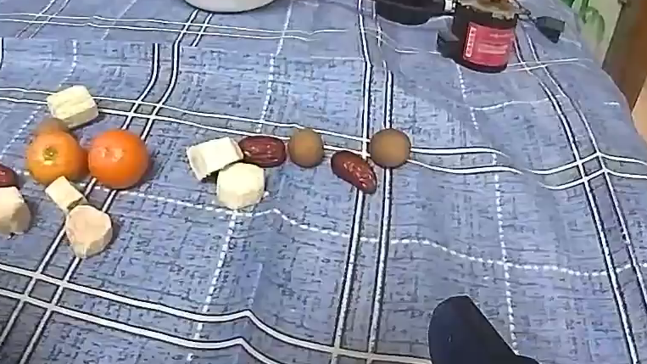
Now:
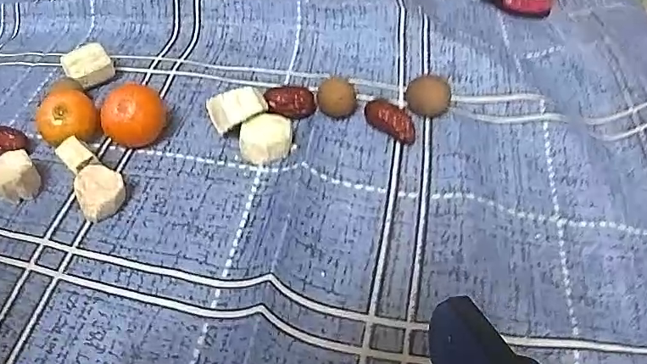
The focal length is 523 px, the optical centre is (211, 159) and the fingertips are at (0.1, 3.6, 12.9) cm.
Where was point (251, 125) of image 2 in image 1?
[228, 172]
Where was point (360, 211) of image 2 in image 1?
[326, 254]
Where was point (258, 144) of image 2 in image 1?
[234, 191]
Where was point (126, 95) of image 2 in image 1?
[113, 140]
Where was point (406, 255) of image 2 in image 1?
[367, 295]
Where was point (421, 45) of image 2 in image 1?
[384, 99]
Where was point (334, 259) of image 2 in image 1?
[303, 297]
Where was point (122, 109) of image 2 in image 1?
[109, 153]
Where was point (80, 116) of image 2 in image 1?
[69, 157]
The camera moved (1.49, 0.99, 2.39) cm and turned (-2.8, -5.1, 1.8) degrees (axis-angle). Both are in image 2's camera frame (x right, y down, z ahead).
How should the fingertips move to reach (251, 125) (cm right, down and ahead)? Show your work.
Match in image 1: (228, 172)
Lens distortion: small
With the camera's turn undone = (228, 172) rotated by (2.8, 5.1, -1.8) degrees = (275, 145)
Disparity in x = 275 - 251 = 24 px
Pixels from centre = 275 - 211 = 64 px
Depth = (focal length · move right - pixels from centre · move ahead) / disparity = (523 · 1.49 - 64 · 2.39) / 24 = (779.27 - 152.96) / 24 = 626.31 / 24 = 26.1 cm
Right of the camera = (x - centre x) · depth / focal length = (251 - 211) · 26.1 / 523 = 2.0 cm
Down from the camera = (y - centre y) · depth / focal length = (125 - 159) · 26.1 / 523 = -1.7 cm
Offset = (right, down, depth) - fingertips = (2.0, -1.7, 26.1) - (0.1, 3.6, 12.9) = (1.9, -5.3, 13.2) cm
Would closing now pinch that exact spot? no
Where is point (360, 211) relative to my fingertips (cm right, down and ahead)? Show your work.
Match in image 1: (326, 254)
Lens distortion: small
With the camera's turn undone = (326, 254) rotated by (2.8, 5.1, -1.8) degrees = (377, 225)
Disparity in x = 377 - 360 = 17 px
Pixels from centre = 377 - 211 = 166 px
Depth = (focal length · move right - pixels from centre · move ahead) / disparity = (523 · 1.49 - 166 · 2.39) / 17 = (779.27 - 396.74) / 17 = 382.53 / 17 = 22.5 cm
Right of the camera ≈ 6.6 cm
Down from the camera ≈ 2.3 cm
Offset = (right, down, depth) - fingertips = (6.6, 2.3, 22.5) - (0.1, 3.6, 12.9) = (6.5, -1.3, 9.6) cm
Would closing now pinch that exact spot? no
